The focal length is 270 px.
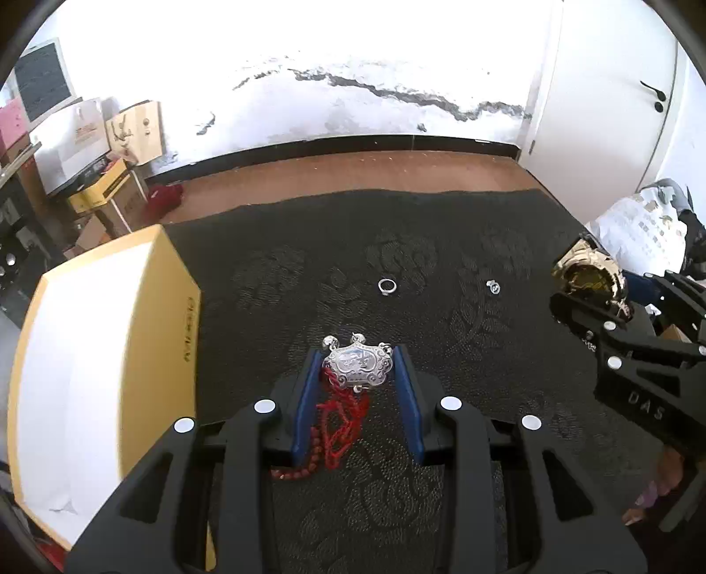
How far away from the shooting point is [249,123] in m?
1.18

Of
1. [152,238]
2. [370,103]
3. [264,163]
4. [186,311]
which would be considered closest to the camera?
[152,238]

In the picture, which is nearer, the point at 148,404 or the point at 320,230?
the point at 148,404

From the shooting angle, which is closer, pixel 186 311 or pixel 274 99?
pixel 186 311

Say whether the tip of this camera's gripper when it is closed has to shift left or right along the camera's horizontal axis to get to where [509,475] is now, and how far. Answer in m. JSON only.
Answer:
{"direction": "right", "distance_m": 0.048}

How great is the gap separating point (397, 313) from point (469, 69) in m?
1.59

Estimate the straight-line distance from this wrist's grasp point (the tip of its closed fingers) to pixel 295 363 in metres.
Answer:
0.13

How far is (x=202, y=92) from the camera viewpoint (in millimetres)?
953

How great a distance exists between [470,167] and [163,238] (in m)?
1.60

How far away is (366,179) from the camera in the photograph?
1.25m

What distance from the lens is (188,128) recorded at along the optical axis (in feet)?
3.56

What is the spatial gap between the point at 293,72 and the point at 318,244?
123.3 centimetres

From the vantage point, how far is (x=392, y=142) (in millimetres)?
1405

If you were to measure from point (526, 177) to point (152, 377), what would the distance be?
6.267 feet

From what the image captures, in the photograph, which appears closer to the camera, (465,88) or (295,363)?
(295,363)

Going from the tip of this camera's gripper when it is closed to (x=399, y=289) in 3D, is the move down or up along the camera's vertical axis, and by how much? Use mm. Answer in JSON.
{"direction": "up", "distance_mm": 31}

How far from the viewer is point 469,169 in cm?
136.2

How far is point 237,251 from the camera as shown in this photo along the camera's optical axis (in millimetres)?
330

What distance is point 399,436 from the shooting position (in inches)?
7.86

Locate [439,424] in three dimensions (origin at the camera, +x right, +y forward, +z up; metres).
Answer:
(0.027, 0.076, -0.045)

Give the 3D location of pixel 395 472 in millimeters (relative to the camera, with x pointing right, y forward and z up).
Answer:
(34, 181, -151)

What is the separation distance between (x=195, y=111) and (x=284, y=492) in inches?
62.65

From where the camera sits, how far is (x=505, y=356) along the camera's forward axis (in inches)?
9.49

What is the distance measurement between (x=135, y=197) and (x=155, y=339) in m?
1.37

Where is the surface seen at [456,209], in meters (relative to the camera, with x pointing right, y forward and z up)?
(0.158, 0.386, 0.118)

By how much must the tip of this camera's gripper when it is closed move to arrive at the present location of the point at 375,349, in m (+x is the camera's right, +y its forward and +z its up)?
(0.010, -0.007, 0.005)

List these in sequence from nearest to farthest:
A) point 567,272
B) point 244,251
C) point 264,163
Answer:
point 567,272 → point 244,251 → point 264,163
